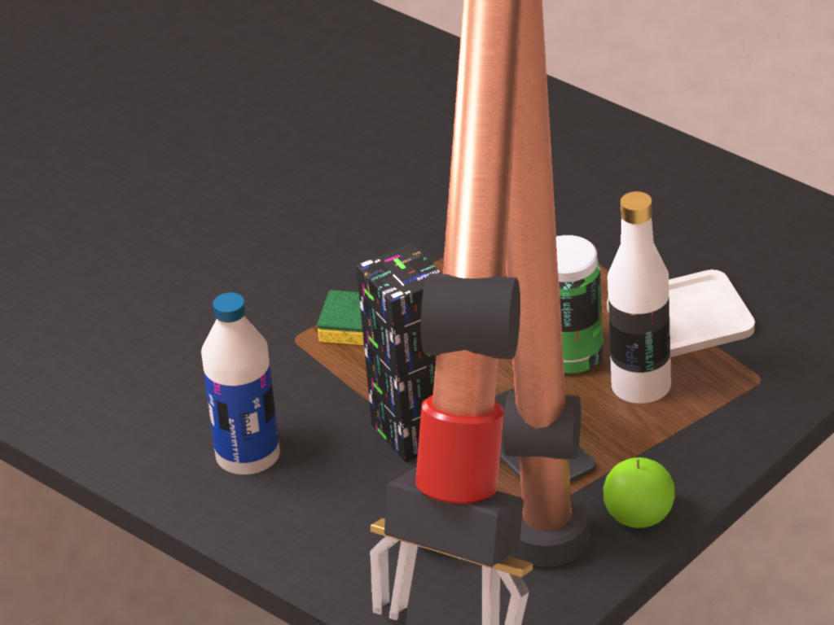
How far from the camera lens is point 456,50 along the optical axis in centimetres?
382.5

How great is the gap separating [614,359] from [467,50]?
0.825 metres

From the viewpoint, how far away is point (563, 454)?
305.1 cm

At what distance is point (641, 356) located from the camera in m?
3.274

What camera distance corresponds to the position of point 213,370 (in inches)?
125.67

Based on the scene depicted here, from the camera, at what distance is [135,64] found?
151.34 inches

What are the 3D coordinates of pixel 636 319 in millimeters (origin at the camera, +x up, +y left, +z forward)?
(-7, -215, 3245)

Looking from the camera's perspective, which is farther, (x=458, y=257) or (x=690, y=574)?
(x=690, y=574)

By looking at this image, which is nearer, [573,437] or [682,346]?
[573,437]

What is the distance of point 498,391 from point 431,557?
251 mm

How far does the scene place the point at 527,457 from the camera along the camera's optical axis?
3.073 metres

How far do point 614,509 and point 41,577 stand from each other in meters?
1.293

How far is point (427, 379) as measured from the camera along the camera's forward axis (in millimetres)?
3217

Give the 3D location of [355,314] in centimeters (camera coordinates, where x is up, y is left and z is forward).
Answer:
(-0.2, 6.4, 341.4)

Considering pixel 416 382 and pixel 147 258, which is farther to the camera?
pixel 147 258

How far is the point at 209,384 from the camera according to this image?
10.537ft

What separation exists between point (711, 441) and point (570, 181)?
0.459 metres
